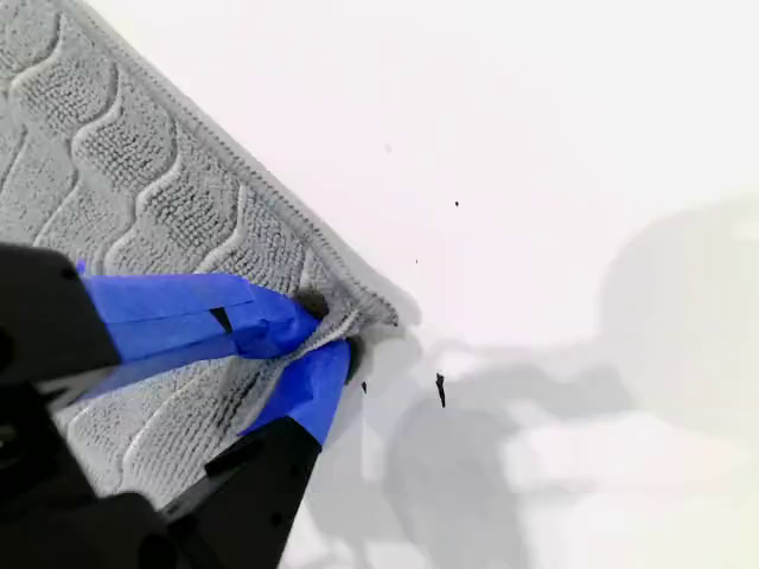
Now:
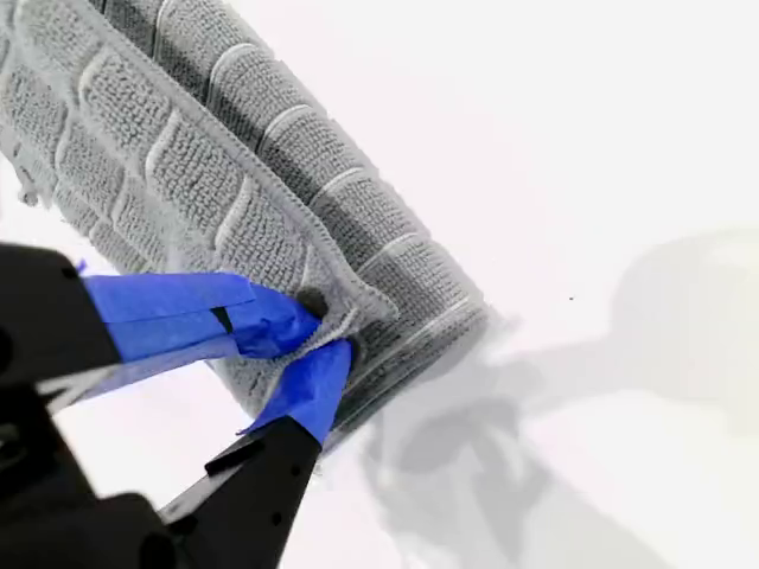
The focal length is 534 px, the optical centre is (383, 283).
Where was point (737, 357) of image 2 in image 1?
out of view
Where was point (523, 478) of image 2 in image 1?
out of view
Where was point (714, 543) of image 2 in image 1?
out of view
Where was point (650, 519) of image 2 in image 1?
out of view
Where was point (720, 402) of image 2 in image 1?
out of view
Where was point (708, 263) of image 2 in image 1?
out of view
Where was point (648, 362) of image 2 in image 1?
out of view
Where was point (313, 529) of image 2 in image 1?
out of view
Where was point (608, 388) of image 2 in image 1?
out of view
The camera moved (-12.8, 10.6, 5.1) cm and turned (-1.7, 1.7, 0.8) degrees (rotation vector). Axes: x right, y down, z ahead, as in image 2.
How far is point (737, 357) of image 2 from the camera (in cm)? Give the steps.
In image 1: out of view, so can't triangulate
Estimated depth ≈ 13.9 cm
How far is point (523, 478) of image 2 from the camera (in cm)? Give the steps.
In image 1: out of view, so can't triangulate
Estimated depth ≈ 17.7 cm
